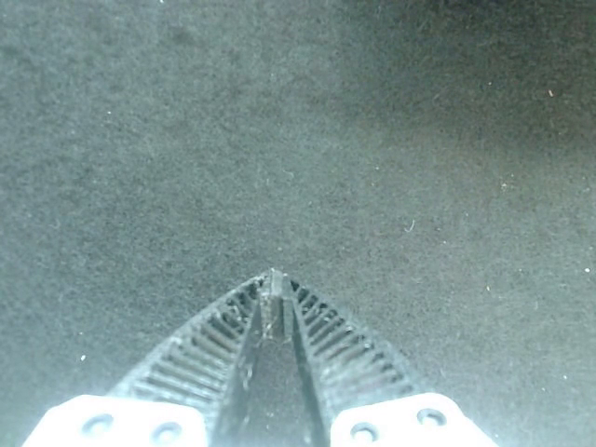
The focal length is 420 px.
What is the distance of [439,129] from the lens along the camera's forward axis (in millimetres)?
169

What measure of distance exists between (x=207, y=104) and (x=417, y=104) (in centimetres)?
8.4

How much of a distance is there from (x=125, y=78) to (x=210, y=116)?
0.036 m

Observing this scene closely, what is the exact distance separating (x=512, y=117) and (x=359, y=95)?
2.47 inches

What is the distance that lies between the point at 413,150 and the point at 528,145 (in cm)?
4.7

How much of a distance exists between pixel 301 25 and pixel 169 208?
90 millimetres

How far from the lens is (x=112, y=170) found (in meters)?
0.160

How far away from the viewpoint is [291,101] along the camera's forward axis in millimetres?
167

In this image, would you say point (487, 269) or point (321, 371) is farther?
point (487, 269)

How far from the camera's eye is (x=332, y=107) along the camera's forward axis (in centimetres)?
16.8

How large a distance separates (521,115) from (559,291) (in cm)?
7.1

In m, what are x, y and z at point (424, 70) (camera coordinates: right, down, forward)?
(0.048, -0.063, 0.172)

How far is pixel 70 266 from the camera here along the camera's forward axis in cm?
15.5

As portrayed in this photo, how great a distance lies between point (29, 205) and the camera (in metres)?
0.156

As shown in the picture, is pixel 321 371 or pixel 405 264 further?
pixel 405 264

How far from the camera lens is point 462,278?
0.162 meters

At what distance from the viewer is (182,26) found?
16.7 cm

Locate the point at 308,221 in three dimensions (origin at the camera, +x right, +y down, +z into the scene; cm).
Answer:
(0.1, -0.1, 16.2)

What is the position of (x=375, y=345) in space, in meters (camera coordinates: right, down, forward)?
(0.016, 0.028, 0.097)

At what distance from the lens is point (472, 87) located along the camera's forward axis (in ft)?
0.564
